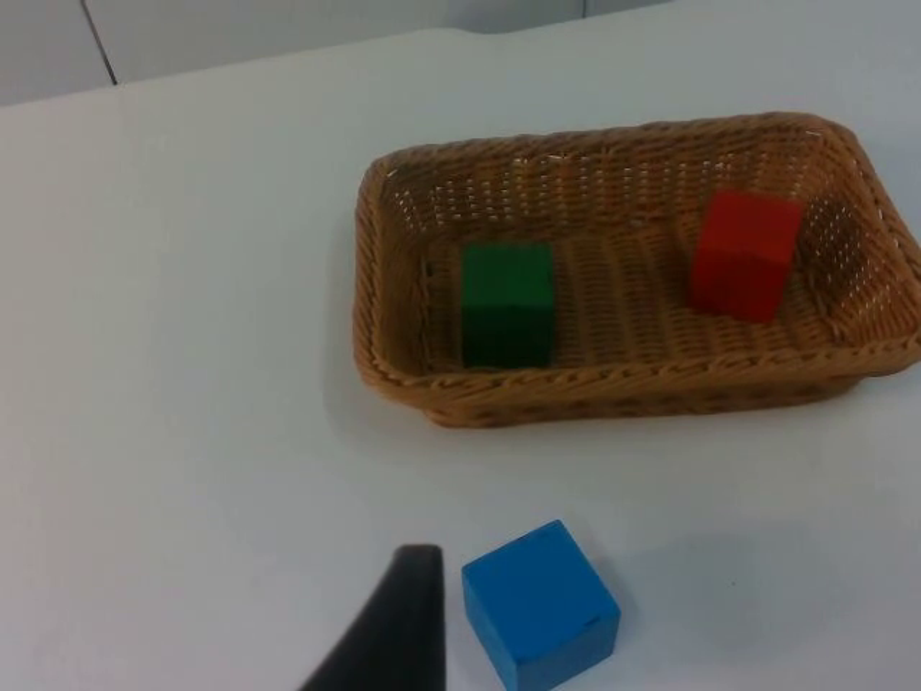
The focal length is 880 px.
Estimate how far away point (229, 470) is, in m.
0.47
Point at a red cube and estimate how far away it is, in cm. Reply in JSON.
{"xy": [746, 245], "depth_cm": 47.3}
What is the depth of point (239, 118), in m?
0.68
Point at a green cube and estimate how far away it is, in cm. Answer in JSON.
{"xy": [507, 303], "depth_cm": 45.7}
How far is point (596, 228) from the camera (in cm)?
56.2
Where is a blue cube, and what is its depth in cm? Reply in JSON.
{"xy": [541, 612], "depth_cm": 36.3}
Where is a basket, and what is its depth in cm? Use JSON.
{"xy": [615, 197], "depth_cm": 55.3}
